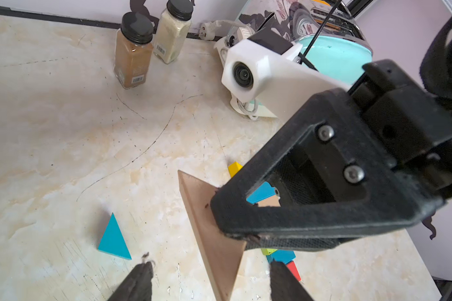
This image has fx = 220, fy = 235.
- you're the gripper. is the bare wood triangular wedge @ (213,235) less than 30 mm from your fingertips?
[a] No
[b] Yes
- b
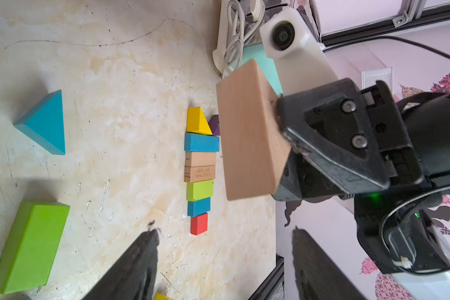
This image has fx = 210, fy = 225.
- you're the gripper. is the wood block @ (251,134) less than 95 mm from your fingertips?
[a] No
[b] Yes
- b
